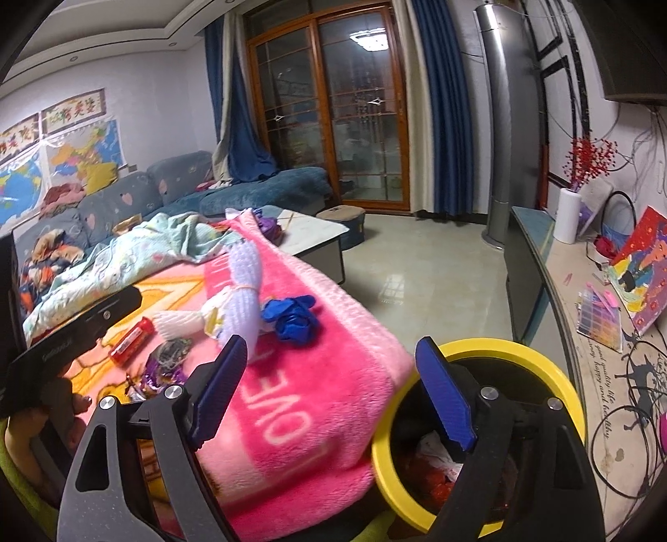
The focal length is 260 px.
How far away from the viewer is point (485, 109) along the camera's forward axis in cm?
141.6

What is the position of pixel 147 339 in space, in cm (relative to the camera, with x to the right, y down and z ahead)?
(-29.8, 10.7, 32.7)

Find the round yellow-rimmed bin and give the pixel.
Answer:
(571, 387)

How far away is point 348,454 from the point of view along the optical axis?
20.8 centimetres

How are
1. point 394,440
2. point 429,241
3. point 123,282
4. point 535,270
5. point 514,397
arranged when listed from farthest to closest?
1. point 429,241
2. point 535,270
3. point 123,282
4. point 514,397
5. point 394,440

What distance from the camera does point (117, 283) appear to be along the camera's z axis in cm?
48.3

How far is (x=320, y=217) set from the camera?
176.8cm

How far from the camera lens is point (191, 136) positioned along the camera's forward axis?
275.9 cm

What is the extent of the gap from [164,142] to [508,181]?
144.19 inches

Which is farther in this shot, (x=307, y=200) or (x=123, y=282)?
(x=307, y=200)

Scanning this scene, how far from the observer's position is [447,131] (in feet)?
5.118

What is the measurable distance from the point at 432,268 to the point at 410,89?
1.376 meters

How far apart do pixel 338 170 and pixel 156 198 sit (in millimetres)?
2046

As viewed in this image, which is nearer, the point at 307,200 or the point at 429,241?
the point at 429,241

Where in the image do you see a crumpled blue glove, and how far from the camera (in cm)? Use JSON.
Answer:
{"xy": [291, 319], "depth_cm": 28.5}

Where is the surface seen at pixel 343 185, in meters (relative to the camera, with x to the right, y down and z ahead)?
(0.133, -0.953, 2.663)

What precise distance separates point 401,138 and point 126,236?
2221 mm

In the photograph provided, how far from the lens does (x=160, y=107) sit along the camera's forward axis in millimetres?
2222

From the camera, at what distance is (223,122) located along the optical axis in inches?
85.11
